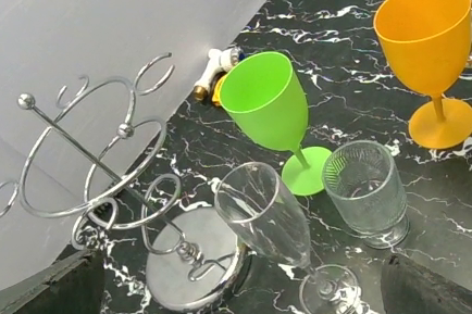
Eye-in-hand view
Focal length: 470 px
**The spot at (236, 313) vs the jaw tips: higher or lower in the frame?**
The spot at (236, 313) is lower in the frame.

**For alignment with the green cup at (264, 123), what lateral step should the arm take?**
Best guess: 1.9 centimetres to the right.

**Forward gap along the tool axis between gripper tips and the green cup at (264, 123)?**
28.7 centimetres or so.

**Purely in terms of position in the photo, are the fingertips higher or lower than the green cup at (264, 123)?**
In the photo, the fingertips appear lower than the green cup at (264, 123).

